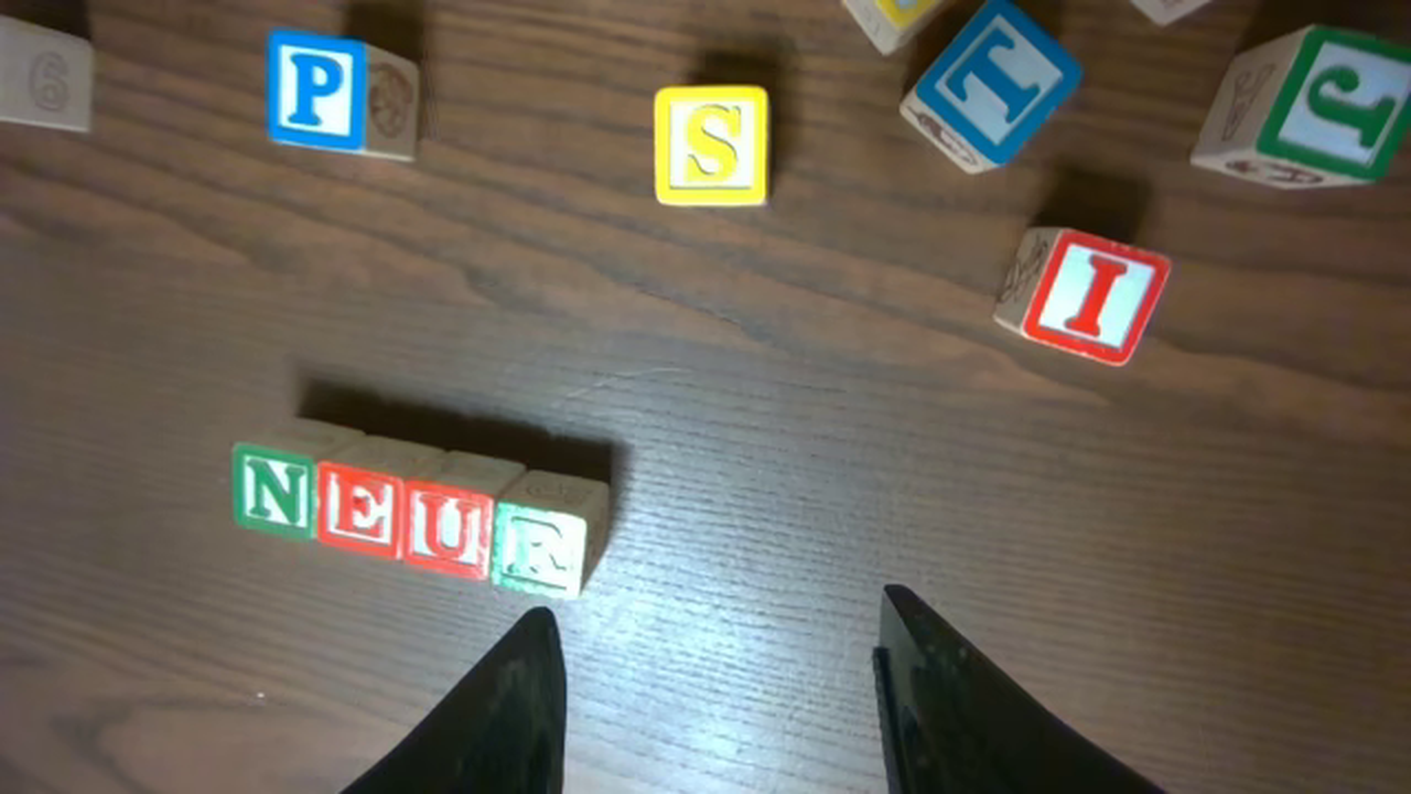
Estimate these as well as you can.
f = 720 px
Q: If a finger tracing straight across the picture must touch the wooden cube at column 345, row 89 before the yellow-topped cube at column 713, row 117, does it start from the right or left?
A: left
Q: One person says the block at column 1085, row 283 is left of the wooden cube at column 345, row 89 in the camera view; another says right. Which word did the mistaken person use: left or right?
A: left
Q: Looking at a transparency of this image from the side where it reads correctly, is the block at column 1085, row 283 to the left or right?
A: right
